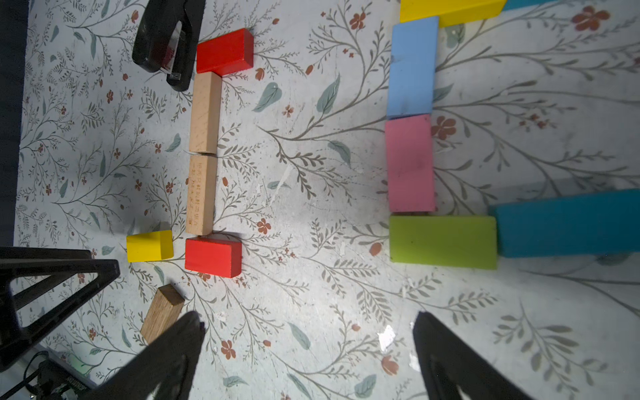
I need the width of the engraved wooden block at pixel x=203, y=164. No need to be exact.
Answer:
I'd say 3 cm.
